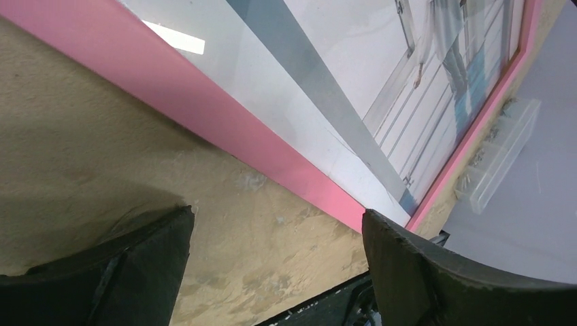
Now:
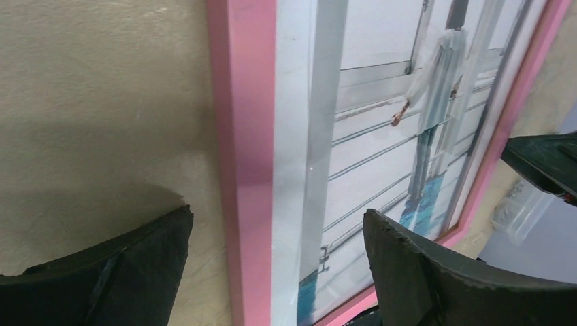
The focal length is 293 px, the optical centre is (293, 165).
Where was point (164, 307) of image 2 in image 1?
on the gripper
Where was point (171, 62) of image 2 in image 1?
out of view
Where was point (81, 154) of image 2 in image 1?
out of view
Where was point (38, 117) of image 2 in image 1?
out of view
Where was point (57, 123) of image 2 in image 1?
out of view
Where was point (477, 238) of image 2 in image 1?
[441, 209]
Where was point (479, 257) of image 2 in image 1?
[443, 229]
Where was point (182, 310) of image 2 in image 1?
hidden
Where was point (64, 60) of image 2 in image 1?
out of view
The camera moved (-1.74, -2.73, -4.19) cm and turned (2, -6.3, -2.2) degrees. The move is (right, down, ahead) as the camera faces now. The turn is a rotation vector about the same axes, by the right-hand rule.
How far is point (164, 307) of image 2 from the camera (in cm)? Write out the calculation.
Match in image 1: it moves with the camera, so can't triangulate
Estimated depth ≈ 11.4 cm
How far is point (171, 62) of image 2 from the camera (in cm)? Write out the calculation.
Match in image 1: out of view, so can't triangulate
Estimated depth ≈ 11.6 cm
